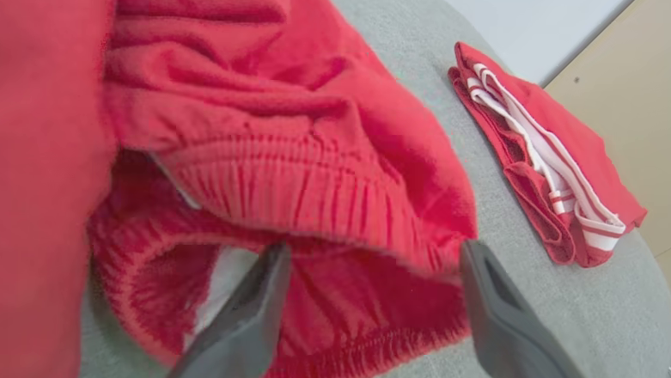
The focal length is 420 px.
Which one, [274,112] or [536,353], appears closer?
[536,353]

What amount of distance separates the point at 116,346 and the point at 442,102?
0.284 metres

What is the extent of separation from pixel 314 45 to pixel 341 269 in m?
0.071

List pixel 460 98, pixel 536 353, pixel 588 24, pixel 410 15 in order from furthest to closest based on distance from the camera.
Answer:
pixel 588 24, pixel 410 15, pixel 460 98, pixel 536 353

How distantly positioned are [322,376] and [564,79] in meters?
1.334

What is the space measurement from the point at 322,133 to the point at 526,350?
6.9 centimetres

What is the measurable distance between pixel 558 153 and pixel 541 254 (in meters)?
0.074

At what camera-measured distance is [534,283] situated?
10.13 inches

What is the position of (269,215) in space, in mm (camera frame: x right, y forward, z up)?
(-15, 98, -6)

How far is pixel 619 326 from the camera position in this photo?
29.4 cm

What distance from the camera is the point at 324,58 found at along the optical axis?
0.135m

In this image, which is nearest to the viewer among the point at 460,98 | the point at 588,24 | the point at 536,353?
the point at 536,353

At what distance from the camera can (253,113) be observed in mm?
108

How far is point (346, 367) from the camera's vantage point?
0.432 feet

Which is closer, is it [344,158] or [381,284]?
[344,158]

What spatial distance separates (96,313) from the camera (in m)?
0.119

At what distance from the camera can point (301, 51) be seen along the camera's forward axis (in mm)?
133

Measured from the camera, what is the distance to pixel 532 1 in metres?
0.895

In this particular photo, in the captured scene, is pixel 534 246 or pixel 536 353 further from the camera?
pixel 534 246

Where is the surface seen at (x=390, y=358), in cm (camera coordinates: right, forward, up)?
(1.8, 12.9, -5.5)

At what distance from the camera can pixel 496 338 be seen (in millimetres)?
77

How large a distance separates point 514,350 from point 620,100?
1.295 meters

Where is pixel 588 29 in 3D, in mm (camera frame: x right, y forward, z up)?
(681, 1104, 430)
